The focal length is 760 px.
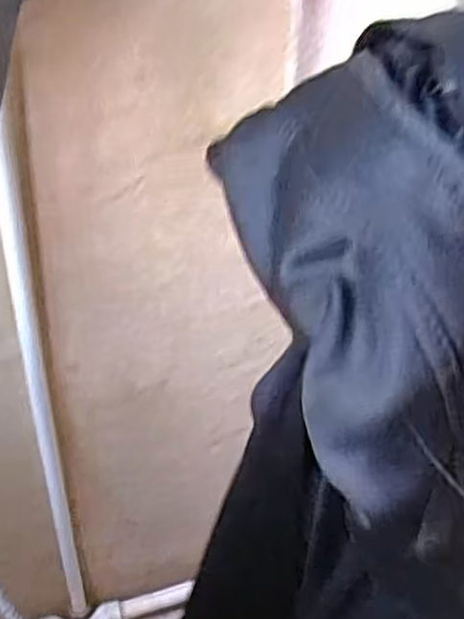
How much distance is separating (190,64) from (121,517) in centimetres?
47.3

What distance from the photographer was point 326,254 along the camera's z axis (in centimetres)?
28.5

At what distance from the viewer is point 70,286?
1.966 ft

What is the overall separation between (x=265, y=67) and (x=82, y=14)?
14.0cm

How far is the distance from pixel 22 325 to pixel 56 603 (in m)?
0.395

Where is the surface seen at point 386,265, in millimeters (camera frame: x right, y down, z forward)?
(50, -14, 271)

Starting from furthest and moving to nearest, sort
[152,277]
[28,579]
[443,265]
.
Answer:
[28,579], [152,277], [443,265]

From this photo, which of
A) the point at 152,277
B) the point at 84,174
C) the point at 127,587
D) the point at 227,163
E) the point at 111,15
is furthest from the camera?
the point at 127,587

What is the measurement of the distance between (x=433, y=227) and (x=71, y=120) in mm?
327

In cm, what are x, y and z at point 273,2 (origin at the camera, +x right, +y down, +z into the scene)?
(2.4, -20.3, 53.3)

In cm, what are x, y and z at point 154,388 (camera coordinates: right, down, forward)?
(-7.5, 7.4, 70.1)

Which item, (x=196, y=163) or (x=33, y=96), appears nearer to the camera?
(x=33, y=96)

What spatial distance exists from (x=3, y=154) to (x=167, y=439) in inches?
13.73

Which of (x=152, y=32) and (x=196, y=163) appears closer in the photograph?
(x=152, y=32)

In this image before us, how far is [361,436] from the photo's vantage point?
0.267 meters

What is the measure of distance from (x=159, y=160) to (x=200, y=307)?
146 mm

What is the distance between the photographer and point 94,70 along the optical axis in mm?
509

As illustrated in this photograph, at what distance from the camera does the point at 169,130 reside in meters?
0.558

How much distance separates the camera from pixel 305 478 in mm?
482

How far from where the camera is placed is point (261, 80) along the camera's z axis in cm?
56.4

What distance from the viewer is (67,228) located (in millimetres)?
569

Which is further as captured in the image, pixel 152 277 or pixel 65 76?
pixel 152 277

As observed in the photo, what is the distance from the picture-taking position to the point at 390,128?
0.288 metres
